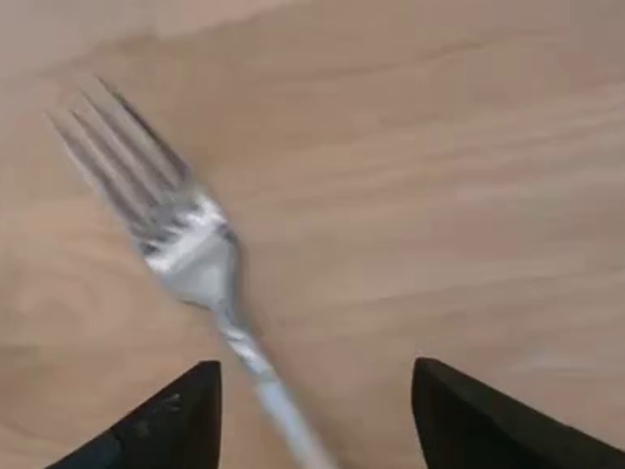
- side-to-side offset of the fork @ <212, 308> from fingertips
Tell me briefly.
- 26 mm to the left, approximately.
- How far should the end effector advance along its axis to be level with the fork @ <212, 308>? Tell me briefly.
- 48 mm from the fingertips.
